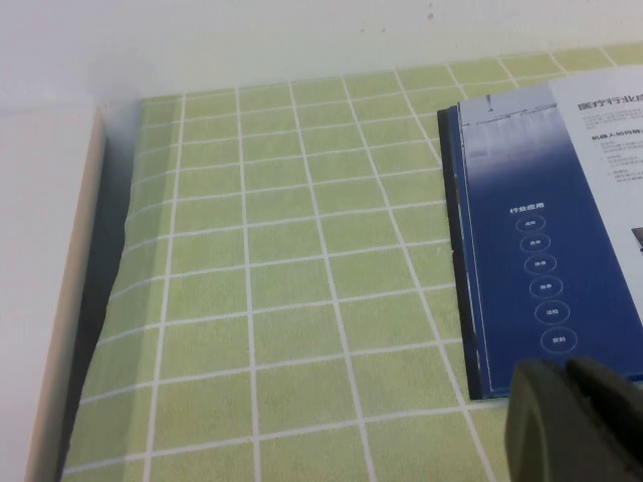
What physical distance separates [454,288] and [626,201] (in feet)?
0.405

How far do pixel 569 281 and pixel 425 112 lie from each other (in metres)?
0.240

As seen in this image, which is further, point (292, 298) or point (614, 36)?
point (614, 36)

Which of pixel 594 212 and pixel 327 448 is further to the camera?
pixel 594 212

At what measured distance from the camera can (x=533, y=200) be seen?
0.399 meters

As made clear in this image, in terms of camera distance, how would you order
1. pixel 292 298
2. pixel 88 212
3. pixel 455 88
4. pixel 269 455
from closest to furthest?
pixel 269 455
pixel 292 298
pixel 88 212
pixel 455 88

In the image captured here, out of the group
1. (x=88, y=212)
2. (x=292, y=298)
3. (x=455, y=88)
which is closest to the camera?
(x=292, y=298)

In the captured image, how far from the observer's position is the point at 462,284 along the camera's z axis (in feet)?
1.201

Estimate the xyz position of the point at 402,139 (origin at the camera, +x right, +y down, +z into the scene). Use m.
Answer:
(0.071, -0.092, 0.507)

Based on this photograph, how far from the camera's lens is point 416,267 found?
0.384 m

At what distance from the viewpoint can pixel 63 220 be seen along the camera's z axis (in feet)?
1.449

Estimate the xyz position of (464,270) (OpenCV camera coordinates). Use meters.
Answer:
(0.090, 0.013, 0.374)

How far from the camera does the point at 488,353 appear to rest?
1.060 feet

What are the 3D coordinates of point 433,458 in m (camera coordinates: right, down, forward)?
(0.054, 0.097, 0.284)

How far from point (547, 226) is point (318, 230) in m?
0.147

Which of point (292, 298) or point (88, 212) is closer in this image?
point (292, 298)

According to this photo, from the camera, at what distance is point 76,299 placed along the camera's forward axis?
0.405 m

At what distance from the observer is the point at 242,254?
0.402 meters

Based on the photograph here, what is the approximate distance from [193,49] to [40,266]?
26.0 centimetres

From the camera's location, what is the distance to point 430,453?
11.24 inches

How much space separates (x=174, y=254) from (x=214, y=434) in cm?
14.5

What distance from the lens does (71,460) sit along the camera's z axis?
0.293m

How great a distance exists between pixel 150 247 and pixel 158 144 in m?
0.141
